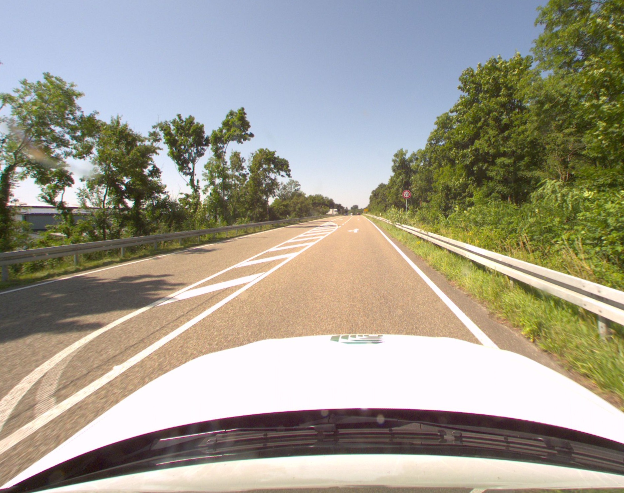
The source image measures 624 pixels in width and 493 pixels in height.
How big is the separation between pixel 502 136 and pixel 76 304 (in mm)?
21103

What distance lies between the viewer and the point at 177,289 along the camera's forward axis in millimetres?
7222

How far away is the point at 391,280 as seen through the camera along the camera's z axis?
706cm

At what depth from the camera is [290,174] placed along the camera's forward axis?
53.1 metres

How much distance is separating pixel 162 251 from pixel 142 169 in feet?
29.6

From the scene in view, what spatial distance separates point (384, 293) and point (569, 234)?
16.9 ft

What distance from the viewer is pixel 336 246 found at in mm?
14580

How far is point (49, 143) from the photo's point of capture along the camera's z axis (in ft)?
45.1

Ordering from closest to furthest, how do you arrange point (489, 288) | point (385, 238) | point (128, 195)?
point (489, 288)
point (385, 238)
point (128, 195)

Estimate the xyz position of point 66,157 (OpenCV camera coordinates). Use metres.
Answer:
(-10.67, -3.97, 15.44)

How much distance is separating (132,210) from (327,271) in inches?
668

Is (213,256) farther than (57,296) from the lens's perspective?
Yes

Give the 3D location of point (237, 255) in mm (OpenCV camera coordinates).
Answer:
(-2653, 303, 12514)

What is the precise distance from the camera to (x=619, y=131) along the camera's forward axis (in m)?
6.51

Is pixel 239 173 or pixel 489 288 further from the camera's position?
pixel 239 173

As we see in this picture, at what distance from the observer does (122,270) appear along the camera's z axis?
10.3 meters

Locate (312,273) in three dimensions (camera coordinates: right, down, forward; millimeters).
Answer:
(57, 655, 8404)

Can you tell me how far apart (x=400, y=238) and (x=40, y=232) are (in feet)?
53.1

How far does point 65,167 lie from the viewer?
16342 millimetres

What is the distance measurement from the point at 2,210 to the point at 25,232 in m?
2.97

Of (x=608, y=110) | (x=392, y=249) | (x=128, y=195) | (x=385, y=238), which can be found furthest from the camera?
(x=128, y=195)

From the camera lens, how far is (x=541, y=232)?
788 centimetres
